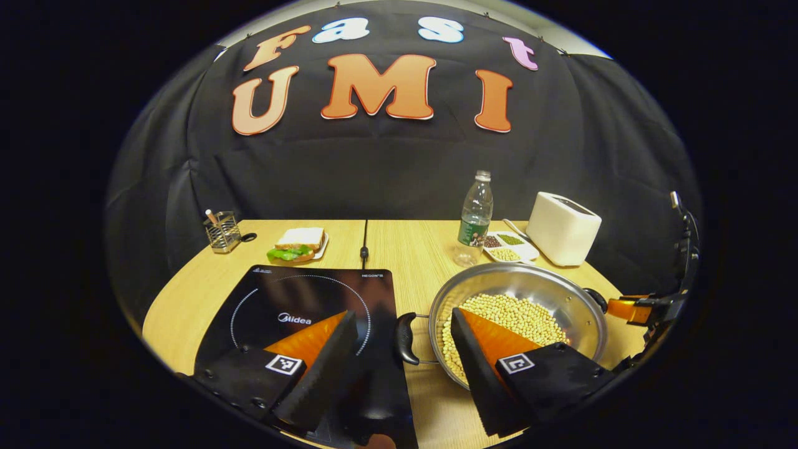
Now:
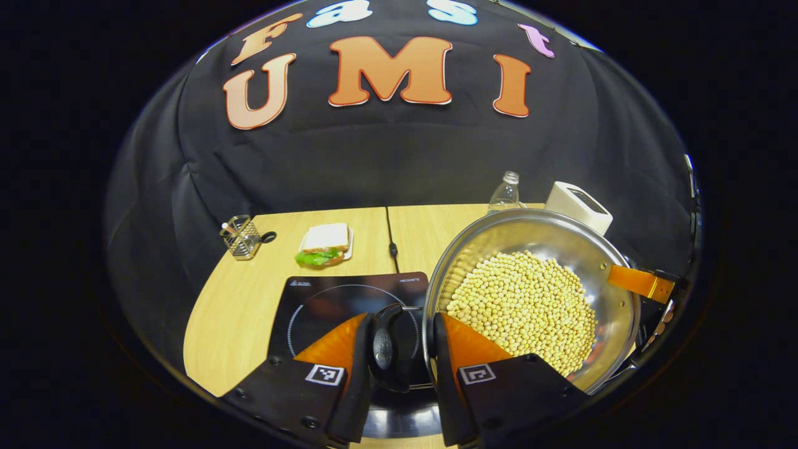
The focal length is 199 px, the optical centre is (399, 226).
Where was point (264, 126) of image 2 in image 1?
[262, 133]
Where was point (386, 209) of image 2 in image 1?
[366, 222]
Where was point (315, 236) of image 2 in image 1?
[291, 236]
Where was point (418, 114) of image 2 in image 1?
[402, 128]
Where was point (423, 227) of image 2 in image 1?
[399, 235]
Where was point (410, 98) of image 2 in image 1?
[394, 113]
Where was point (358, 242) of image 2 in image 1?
[332, 247]
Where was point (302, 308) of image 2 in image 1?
[256, 291]
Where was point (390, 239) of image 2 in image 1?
[363, 244]
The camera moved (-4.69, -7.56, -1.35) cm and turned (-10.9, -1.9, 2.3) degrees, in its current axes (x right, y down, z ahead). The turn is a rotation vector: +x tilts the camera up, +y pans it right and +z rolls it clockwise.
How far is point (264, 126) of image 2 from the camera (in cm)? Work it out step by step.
Match in image 1: (262, 133)
Lens distortion: too large to triangulate
Depth by eye ≈ 46.4 cm
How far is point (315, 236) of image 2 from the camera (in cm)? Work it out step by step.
Match in image 1: (291, 236)
Lens distortion: too large to triangulate
Depth by eye ≈ 44.5 cm
